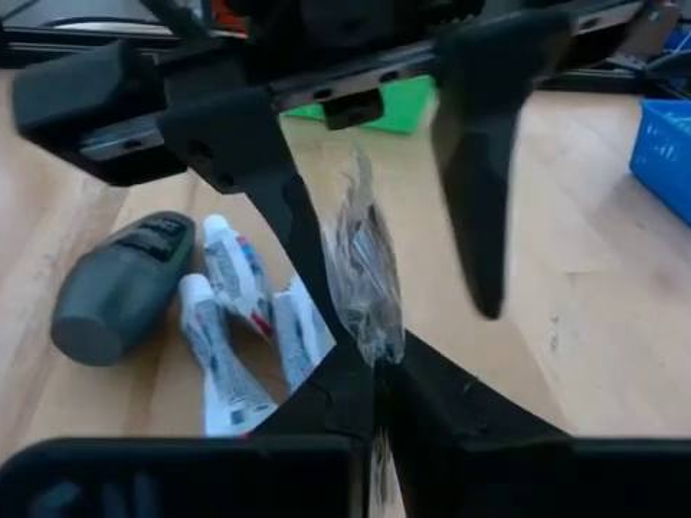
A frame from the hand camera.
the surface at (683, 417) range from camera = 223 millimeters
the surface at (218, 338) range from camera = 198 millimeters
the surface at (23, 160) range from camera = 328 millimeters
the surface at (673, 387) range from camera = 236 millimeters
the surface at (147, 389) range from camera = 202 millimeters
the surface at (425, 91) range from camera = 391 millimeters
